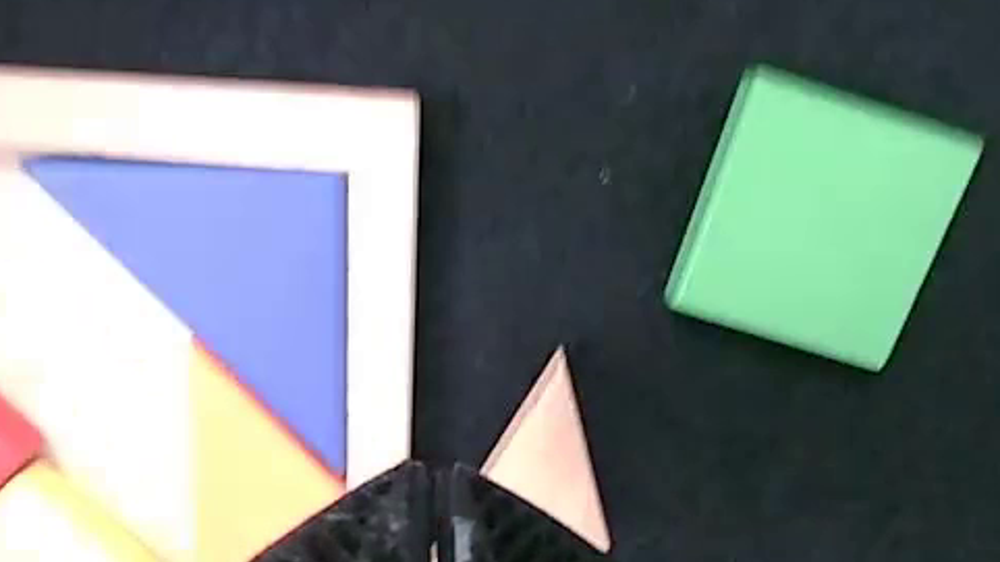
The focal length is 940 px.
Should the green square be slid right or left to be centred horizontally, assuming the camera doesn't move?

left

width of the green square less than 5.8 centimeters? Reply YES or NO.

YES

For a robot that picked up the green square, which way would it carry it to reach the tan triangle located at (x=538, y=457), left or right in the frame?

left

On the screen, to get to the tan triangle, which vertical direction does the green square need to take?

down

